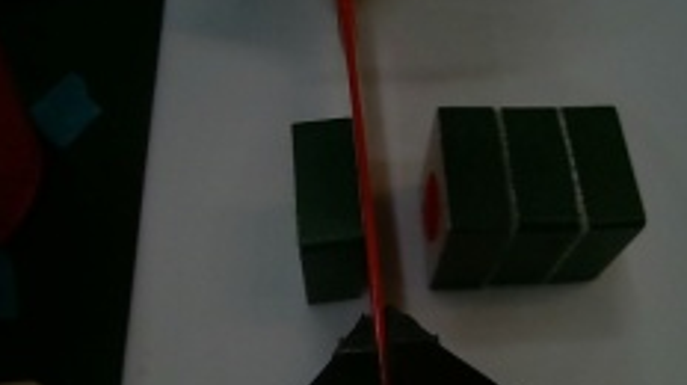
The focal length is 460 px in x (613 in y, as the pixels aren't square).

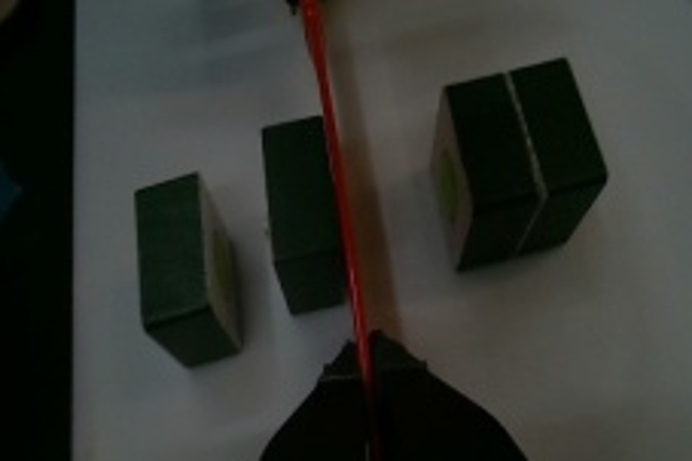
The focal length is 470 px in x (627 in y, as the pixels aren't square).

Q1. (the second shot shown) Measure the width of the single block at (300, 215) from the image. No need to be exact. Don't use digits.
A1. Two centimetres.

